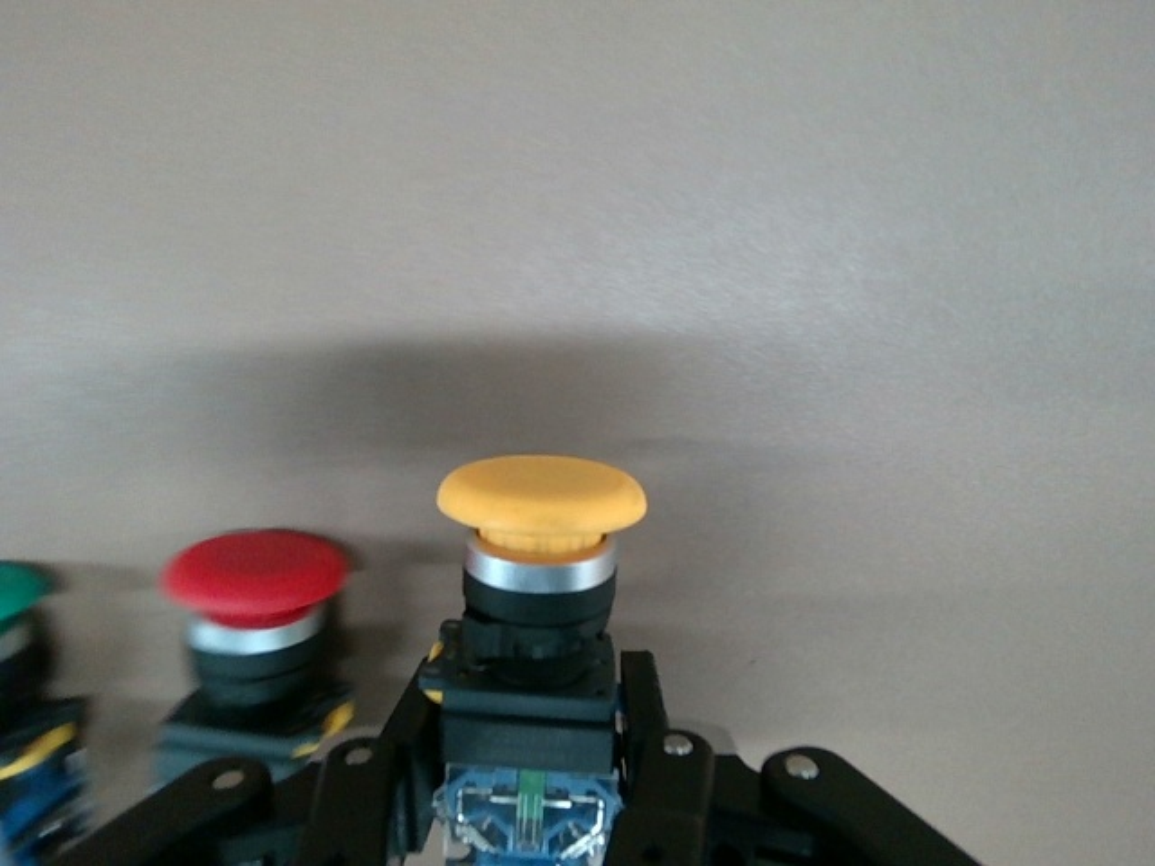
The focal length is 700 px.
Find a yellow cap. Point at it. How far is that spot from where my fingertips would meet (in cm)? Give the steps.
Where the fingertips would meet: pixel (535, 690), depth ≈ 16.4 cm
Yellow cap: pixel (531, 504), depth ≈ 12.6 cm
Forward = object depth − fingertip depth = 12.6 − 16.4 = -3.8 cm
Right of the fingertips ≈ 0.2 cm
Down from the fingertips ≈ -4.7 cm
Total distance = √(forward² + right² + down²) = √((-3.8)² + 0.2² + (-4.7)²) = 6.0 cm
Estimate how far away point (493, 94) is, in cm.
16.3
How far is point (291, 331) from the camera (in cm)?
17.1
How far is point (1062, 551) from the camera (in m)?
0.175
